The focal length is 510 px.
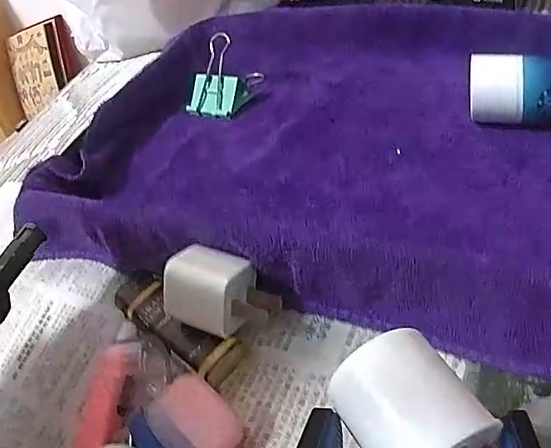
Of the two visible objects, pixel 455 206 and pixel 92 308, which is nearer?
pixel 455 206

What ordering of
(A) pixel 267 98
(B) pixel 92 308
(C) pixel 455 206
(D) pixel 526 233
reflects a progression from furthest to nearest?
(A) pixel 267 98, (B) pixel 92 308, (C) pixel 455 206, (D) pixel 526 233

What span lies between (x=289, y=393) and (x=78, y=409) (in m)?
0.10

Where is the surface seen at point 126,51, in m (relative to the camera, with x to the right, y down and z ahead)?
(-0.159, -0.175, 0.486)

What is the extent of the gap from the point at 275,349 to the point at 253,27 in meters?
0.26

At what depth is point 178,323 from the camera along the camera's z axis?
0.21m

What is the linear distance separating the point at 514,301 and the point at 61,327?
218 mm

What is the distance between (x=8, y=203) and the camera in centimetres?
36.5

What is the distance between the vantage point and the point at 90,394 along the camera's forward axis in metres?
0.20

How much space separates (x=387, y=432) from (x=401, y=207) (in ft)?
0.46

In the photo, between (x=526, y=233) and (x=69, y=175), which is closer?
(x=526, y=233)

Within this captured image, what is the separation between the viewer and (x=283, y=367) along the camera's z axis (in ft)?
0.62

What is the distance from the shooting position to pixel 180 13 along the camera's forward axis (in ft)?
1.43

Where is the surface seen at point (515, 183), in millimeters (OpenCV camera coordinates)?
(107, -20, 213)

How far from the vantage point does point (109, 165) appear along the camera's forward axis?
1.043 feet

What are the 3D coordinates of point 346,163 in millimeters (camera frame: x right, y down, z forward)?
(35, -31, 257)

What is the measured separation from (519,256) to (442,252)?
50 mm

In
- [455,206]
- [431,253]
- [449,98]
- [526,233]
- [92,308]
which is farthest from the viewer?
[449,98]

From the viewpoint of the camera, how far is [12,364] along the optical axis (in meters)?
0.24

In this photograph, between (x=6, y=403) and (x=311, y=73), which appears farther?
(x=311, y=73)

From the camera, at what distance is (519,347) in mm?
149

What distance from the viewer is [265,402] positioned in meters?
0.18

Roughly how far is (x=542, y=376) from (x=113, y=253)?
203mm
